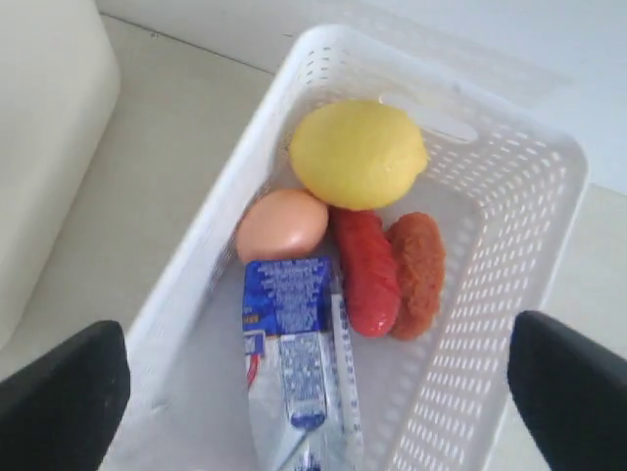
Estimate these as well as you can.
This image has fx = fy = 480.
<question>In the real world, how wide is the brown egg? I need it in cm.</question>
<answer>About 5 cm.</answer>
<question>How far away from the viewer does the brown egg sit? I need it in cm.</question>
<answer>About 25 cm.</answer>
